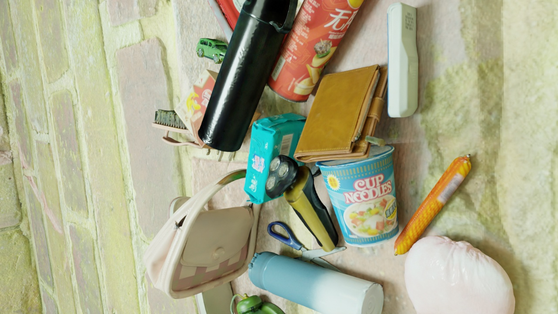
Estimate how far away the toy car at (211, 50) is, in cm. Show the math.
Edge pixels: (197, 44), (225, 54)
Actual size across the line of sight ≈ 5.3 cm
Size in the image = sqrt((225 - 197)^2 + (54 - 44)^2) = 30 px
Focal length ≈ 400 px
Depth = focal length * actual size / size in the image = 400 * 5.3 / 30 = 70.7 cm
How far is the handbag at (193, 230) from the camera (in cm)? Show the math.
Edge pixels: (145, 265), (261, 206)
Actual size across the line of sight ≈ 22.1 cm
Size in the image = sqrt((261 - 145)^2 + (265 - 206)^2) = 130 px
Depth = focal length * actual size / size in the image = 400 * 22.1 / 130 = 68.0 cm
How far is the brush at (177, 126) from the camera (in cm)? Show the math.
Edge pixels: (155, 111), (202, 147)
Actual size across the line of sight ≈ 12.0 cm
Size in the image = sqrt((202 - 155)^2 + (147 - 111)^2) = 59 px
Depth = focal length * actual size / size in the image = 400 * 12.0 / 59 = 81.4 cm
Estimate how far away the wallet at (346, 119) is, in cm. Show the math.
Edge pixels: (385, 66), (296, 159)
Actual size across the line of sight ≈ 16.0 cm
Size in the image = sqrt((385 - 296)^2 + (159 - 66)^2) = 129 px
Depth = focal length * actual size / size in the image = 400 * 16.0 / 129 = 49.6 cm
